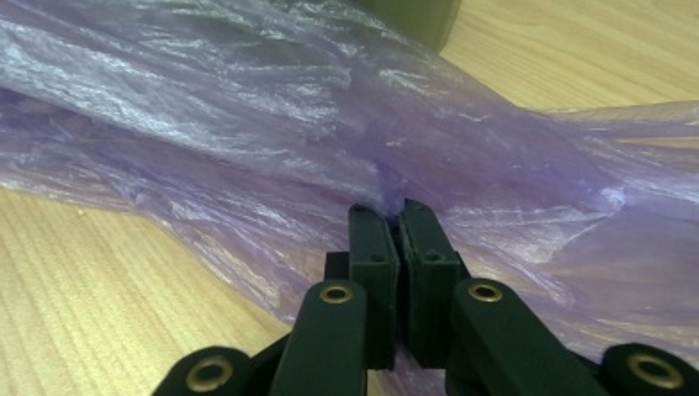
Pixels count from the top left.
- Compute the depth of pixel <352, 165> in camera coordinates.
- 11.1 cm
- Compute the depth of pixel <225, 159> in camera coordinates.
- 11.1 cm
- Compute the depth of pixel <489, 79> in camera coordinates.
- 16.0 cm
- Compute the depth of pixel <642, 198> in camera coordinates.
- 10.8 cm
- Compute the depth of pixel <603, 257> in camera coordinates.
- 9.6 cm
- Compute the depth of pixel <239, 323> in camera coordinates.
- 10.0 cm
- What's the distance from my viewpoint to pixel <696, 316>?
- 8.9 cm
